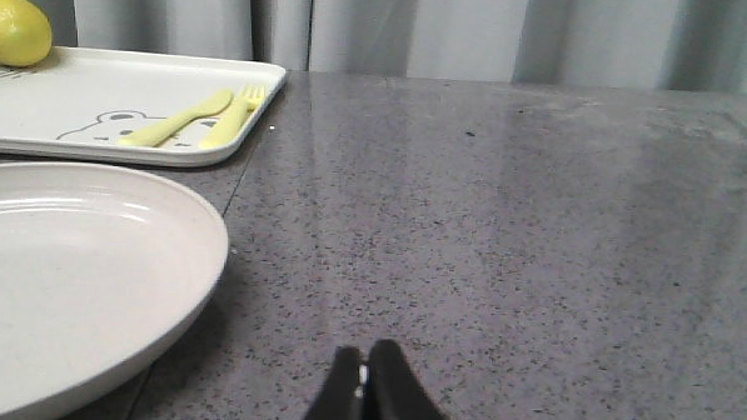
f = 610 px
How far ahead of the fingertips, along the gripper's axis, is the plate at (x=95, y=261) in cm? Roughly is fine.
Approx. 17 cm.
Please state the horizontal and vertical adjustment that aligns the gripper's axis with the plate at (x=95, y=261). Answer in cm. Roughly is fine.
The gripper should go 13 cm to the left and 5 cm down.
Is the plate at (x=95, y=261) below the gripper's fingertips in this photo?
No.
